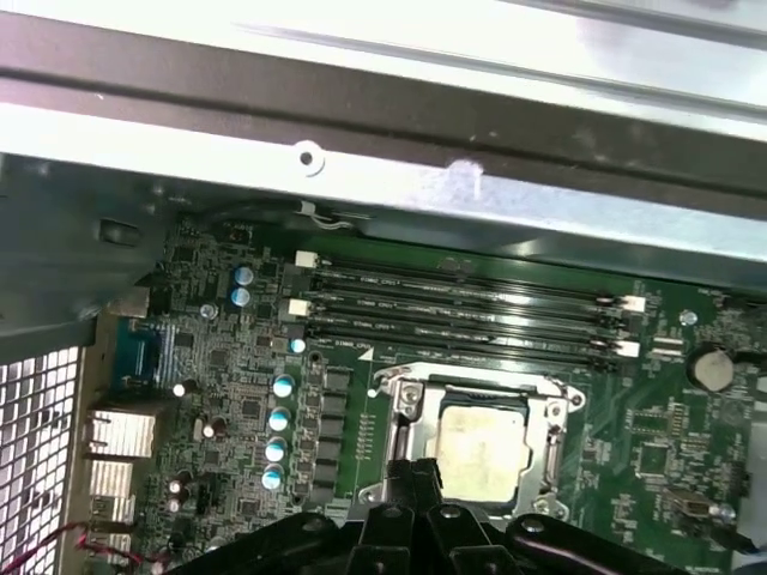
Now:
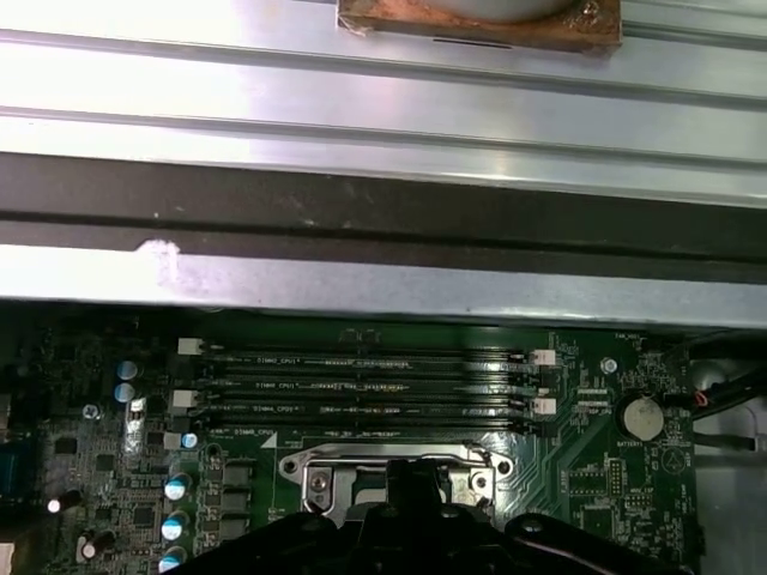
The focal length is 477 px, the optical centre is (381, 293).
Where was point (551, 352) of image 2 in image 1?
[641, 299]
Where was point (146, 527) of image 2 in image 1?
[253, 418]
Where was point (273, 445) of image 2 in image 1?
[369, 358]
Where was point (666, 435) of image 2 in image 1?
[732, 388]
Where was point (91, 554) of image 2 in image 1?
[210, 434]
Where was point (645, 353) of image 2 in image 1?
[724, 310]
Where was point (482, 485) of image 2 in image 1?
[556, 414]
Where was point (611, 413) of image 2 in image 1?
[683, 363]
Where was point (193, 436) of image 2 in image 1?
[300, 342]
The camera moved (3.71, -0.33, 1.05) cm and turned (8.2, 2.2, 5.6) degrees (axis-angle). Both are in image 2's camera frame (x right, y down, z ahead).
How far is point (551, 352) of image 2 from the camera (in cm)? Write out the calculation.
Same point in image 1: (641, 299)
Lens distortion: small
Without the rotation = (641, 299) rotated by (-8.2, -2.2, -5.6) degrees = (622, 343)
Disparity in x = 622 - 551 = 71 px
Pixels from centre = 622 - 381 = 241 px
Depth = (focal length * move right - pixels from centre * move ahead) / disparity = (477 * 3.71 - 241 * 1.05) / 71 = (1769.67 - 253.05) / 71 = 1516.62 / 71 = 21.4 cm
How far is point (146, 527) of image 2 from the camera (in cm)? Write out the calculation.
Same point in image 1: (253, 418)
Lens distortion: small
Without the rotation = (253, 418) rotated by (-8.2, -2.2, -5.6) degrees = (243, 510)
Disparity in x = 243 - 146 = 97 px
Pixels from centre = 243 - 381 = -138 px
Depth = (focal length * move right - pixels from centre * move ahead) / disparity = (477 * 3.71 - (-138) * 1.05) / 97 = (1769.67 - (-144.9)) / 97 = 1914.57 / 97 = 19.7 cm
